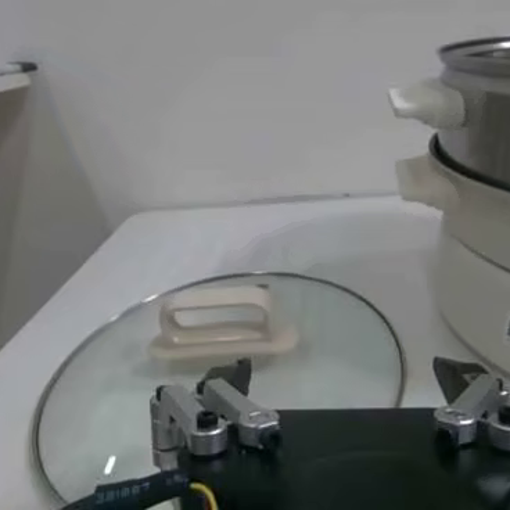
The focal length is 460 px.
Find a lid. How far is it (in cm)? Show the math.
Pixel: (330, 365)
Endpoints: (34, 421), (384, 318)
Apparent size = √((384 − 34)² + (421 − 318)²) = 365 px
True size ≈ 29.7 cm
Depth = focal length × true size ÷ apparent size = 460 × 29.7 ÷ 365 = 37.4 cm
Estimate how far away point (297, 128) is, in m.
0.652
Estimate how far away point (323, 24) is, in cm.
58.8
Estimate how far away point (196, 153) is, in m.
0.675
